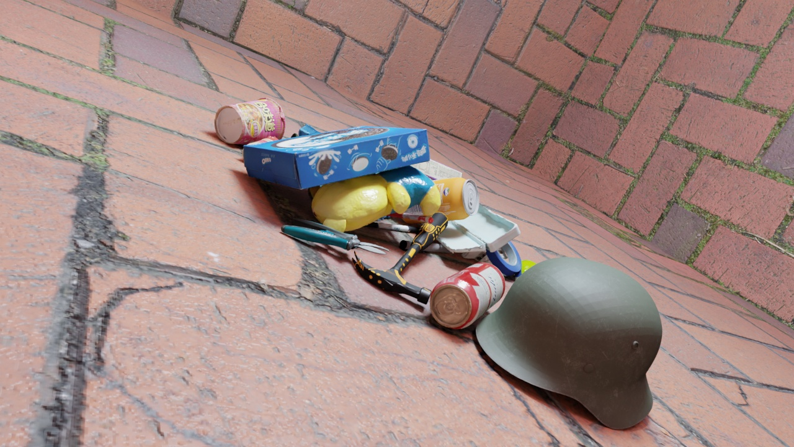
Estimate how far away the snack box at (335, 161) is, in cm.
91.4
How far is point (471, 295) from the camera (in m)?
0.751
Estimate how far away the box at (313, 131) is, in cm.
106.3
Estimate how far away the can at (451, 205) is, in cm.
107.6
